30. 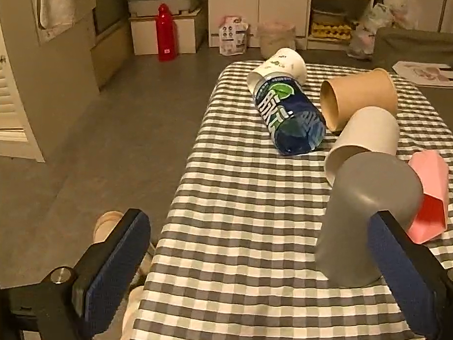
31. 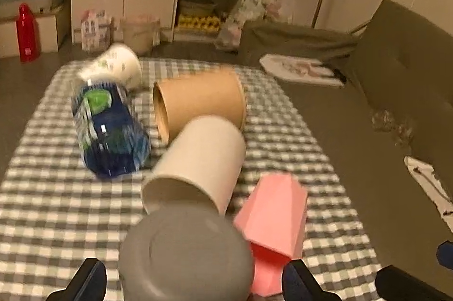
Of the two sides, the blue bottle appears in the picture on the left.
